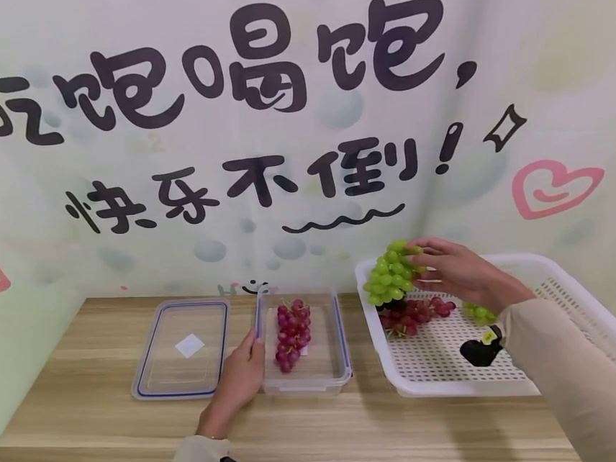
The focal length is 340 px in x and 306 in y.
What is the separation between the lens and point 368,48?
15.99 inches

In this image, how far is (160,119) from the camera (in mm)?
433

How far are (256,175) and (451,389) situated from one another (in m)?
0.413

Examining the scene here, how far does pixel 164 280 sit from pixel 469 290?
535 mm

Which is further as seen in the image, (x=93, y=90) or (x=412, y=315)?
(x=412, y=315)

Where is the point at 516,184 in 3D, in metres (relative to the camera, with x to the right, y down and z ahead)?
(0.334, -0.083, 0.603)

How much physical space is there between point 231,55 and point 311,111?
12.5 cm

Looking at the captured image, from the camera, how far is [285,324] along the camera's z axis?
2.009ft

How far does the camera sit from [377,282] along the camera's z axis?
1.710 ft

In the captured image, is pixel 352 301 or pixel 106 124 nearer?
pixel 106 124

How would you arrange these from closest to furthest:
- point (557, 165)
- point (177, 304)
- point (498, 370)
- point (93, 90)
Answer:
point (93, 90) < point (498, 370) < point (557, 165) < point (177, 304)

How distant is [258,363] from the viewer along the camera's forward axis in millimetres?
490

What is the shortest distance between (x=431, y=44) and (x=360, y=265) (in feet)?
1.259

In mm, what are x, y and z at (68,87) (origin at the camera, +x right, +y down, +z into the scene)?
(-291, -193, 383)

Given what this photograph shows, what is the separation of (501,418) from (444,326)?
169 millimetres

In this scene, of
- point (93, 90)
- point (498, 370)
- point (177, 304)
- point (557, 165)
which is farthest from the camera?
point (177, 304)

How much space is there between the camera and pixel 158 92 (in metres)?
0.412

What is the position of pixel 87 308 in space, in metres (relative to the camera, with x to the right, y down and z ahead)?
(-0.463, 0.182, 0.674)

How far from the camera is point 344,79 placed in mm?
428

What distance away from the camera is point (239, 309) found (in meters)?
0.687

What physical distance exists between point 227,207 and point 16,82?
12.80 inches

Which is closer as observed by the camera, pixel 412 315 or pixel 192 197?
pixel 192 197

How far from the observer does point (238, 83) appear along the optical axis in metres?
0.428
